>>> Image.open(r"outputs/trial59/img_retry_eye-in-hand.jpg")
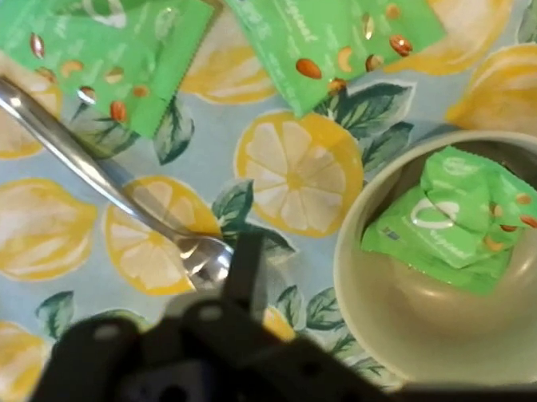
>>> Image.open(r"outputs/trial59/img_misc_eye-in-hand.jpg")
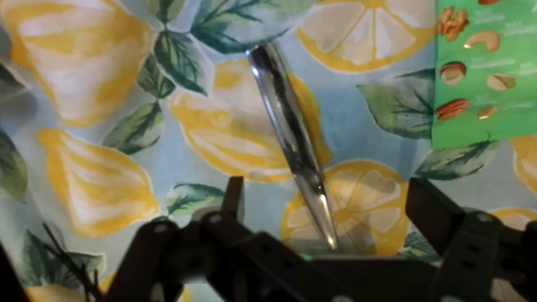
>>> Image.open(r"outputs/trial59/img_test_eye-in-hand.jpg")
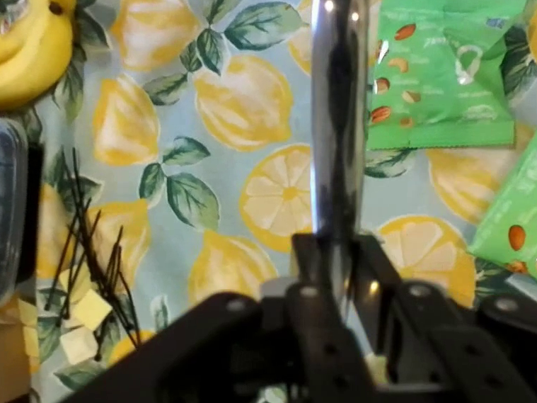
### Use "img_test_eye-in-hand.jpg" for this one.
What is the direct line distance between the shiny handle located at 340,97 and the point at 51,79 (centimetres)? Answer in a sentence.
That's roughly 33.8 centimetres.

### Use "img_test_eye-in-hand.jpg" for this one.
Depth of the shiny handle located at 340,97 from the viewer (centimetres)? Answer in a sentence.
It's about 14.8 centimetres away.

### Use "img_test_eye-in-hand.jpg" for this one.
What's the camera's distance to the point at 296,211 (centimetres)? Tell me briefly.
36.9 centimetres.

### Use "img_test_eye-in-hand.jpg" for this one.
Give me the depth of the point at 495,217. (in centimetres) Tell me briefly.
About 31.4 centimetres from the camera.

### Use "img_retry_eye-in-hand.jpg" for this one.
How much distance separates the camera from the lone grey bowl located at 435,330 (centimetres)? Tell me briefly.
34.0 centimetres or so.

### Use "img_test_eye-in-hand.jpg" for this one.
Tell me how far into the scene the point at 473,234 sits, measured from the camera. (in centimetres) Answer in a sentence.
The depth is 33.1 centimetres.

